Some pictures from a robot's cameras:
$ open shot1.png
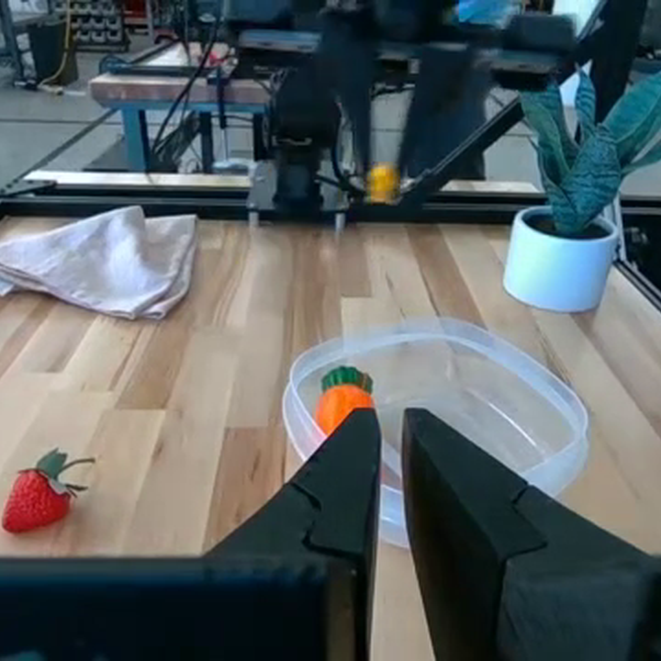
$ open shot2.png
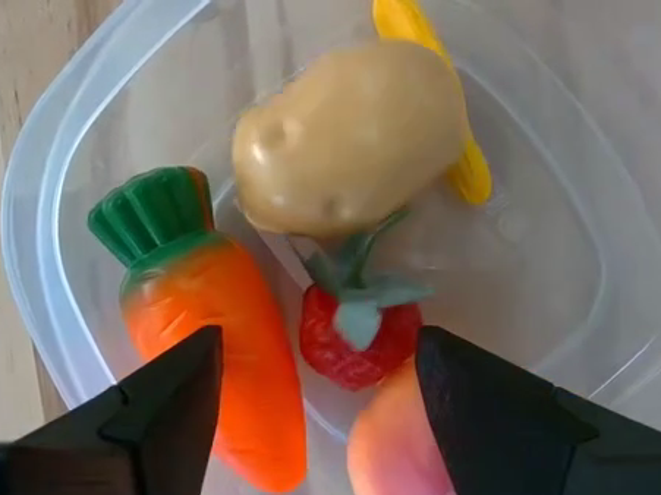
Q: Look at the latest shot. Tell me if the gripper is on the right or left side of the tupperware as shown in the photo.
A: left
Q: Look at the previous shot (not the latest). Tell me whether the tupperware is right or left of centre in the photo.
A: right
